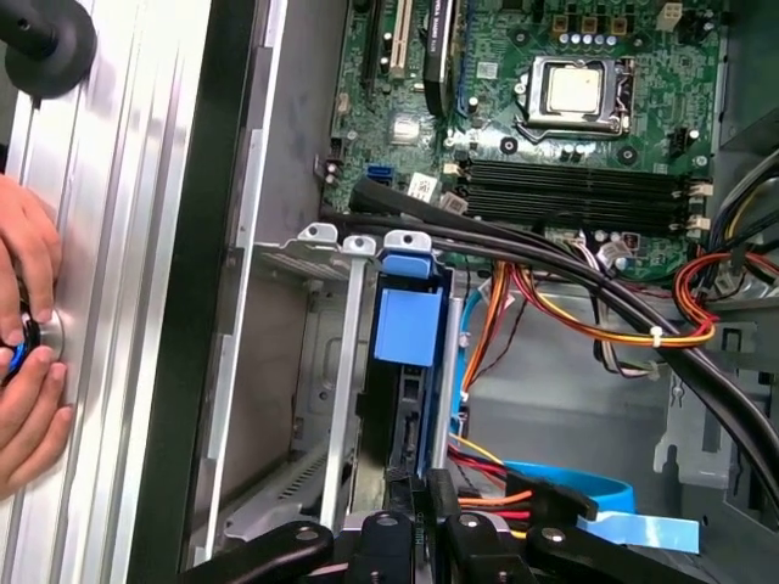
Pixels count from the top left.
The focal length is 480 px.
<question>Wider than 90 millimeters? I mean the CPU socket at pixel (x=577, y=96).</question>
<answer>no</answer>
<question>If I drew a straight line from the CPU socket at pixel (x=577, y=96) to the blue plastic block at pixel (x=409, y=315), how long would it be? Give it in millimeters. Leave out the unit.</question>
<answer>222</answer>
<question>For my lab report, what is the width of the blue plastic block at pixel (x=409, y=315)? Give it in millimeters. Leave out the unit.</question>
<answer>21</answer>
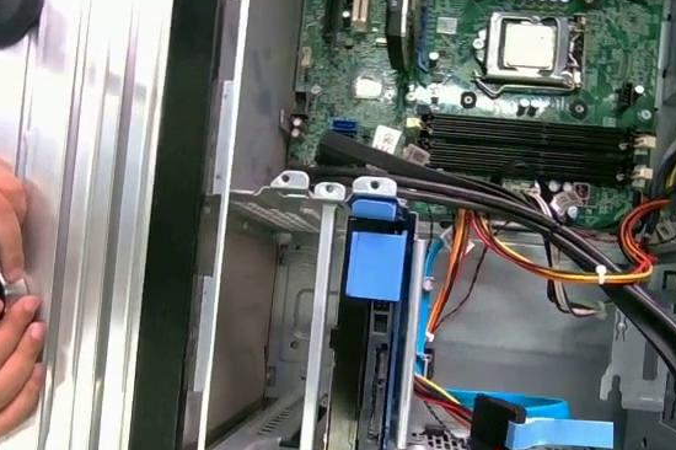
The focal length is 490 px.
<question>Wider than 20 millimeters? I mean the square chip socket at pixel (x=525, y=52).</question>
<answer>yes</answer>
<question>If I drew a straight line from the green circuit board at pixel (x=347, y=79) to the square chip socket at pixel (x=525, y=52), how long would it be? Give it in millimeters. Leave out the unit.</question>
<answer>123</answer>
